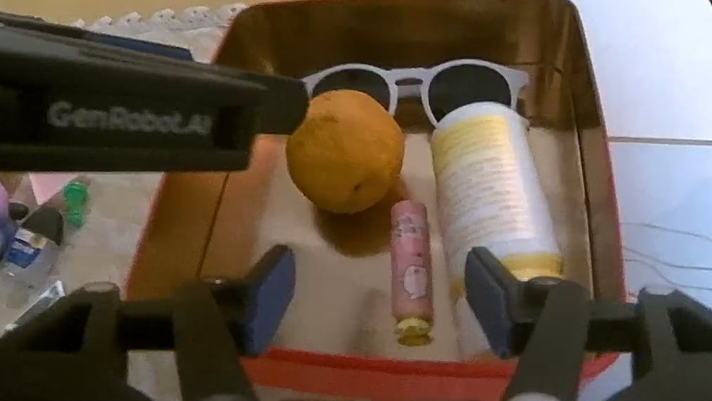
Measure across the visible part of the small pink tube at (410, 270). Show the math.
Real size ~ 6.4 cm
Edge pixels: (407, 199), (414, 347)
Size in the image = sqrt((414 - 407)**2 + (347 - 199)**2) = 148 px
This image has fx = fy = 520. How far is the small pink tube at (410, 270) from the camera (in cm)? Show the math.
Distance from the camera = focal length * real size / size in the image = 520 * 6.4 / 148 = 22.5 cm
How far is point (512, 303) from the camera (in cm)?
9.6
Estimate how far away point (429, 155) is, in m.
0.269
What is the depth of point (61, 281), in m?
0.251
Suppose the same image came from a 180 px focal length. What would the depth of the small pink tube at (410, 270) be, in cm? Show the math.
Distance from the camera = focal length * real size / size in the image = 180 * 6.4 / 148 = 7.8 cm
